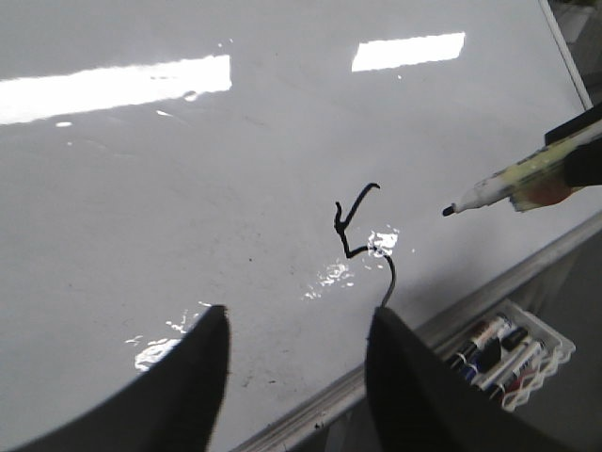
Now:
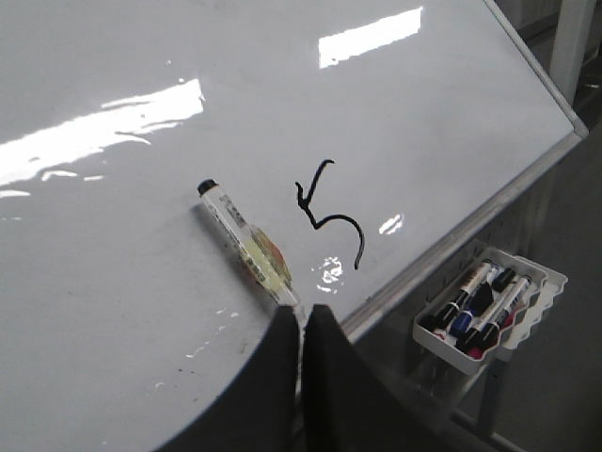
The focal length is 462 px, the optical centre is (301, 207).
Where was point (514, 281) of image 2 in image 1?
[525, 342]
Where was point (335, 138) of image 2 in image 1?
[386, 161]
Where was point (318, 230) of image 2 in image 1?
[350, 259]
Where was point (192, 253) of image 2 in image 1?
[212, 262]
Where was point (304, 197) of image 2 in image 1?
[342, 220]
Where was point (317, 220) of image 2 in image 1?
[351, 249]
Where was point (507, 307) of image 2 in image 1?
[516, 370]
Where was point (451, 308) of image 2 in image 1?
[457, 359]
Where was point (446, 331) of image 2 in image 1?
hidden
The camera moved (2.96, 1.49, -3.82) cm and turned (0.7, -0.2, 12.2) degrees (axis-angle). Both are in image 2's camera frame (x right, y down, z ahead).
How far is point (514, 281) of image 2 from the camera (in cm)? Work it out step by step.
Same point in image 1: (525, 342)
Lens distortion: small
Without the rotation = (525, 342) rotated by (-0.7, 0.2, -12.2) degrees = (552, 297)
Shift in x = 552 - 514 = 38 px
Pixels from centre = 552 - 301 = 251 px
Depth = (focal length * move right - pixels from centre * move ahead) / shift = (462 * 2.96 - 251 * (-3.82)) / 38 = (1367.52 - (-958.82)) / 38 = 2326.34 / 38 = 61.2 cm
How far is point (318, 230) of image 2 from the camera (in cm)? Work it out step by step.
Same point in image 1: (350, 259)
Lens distortion: small
Without the rotation = (350, 259) rotated by (-0.7, 0.2, -12.2) degrees = (362, 253)
Shift in x = 362 - 318 = 44 px
Pixels from centre = 362 - 301 = 61 px
Depth = (focal length * move right - pixels from centre * move ahead) / shift = (462 * 2.96 - 61 * (-3.82)) / 44 = (1367.52 - (-233.02)) / 44 = 1600.54 / 44 = 36.4 cm
